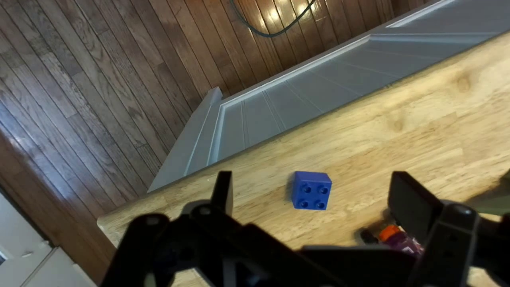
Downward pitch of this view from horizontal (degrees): 70°
